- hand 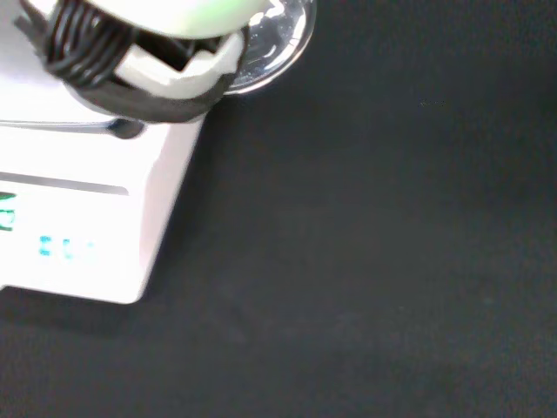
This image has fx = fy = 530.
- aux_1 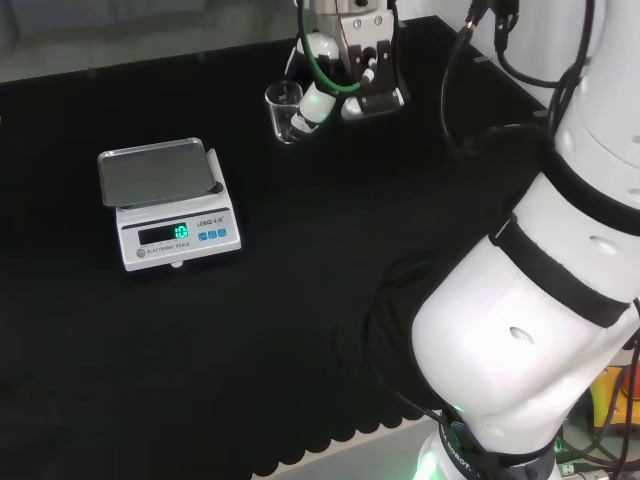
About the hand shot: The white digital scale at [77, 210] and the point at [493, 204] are 277 mm apart.
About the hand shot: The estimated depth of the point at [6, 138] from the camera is 350 mm.
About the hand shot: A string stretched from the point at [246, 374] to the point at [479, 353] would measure 140 mm.
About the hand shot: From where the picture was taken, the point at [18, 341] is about 345 mm away.
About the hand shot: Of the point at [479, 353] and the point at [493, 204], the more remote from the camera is the point at [493, 204].
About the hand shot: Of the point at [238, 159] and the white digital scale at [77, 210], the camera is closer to the white digital scale at [77, 210].
